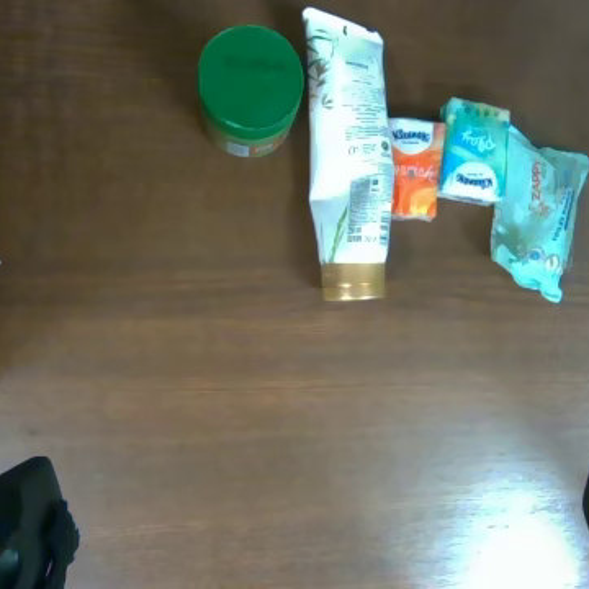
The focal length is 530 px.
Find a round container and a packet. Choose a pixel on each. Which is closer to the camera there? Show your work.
Round container: pixel (251, 71), depth: about 32.8 cm
Packet: pixel (534, 213), depth: about 41.1 cm
Compare the depths: 32.8 < 41.1
Answer: round container
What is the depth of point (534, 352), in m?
0.456
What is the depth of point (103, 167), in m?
0.396
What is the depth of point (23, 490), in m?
0.083
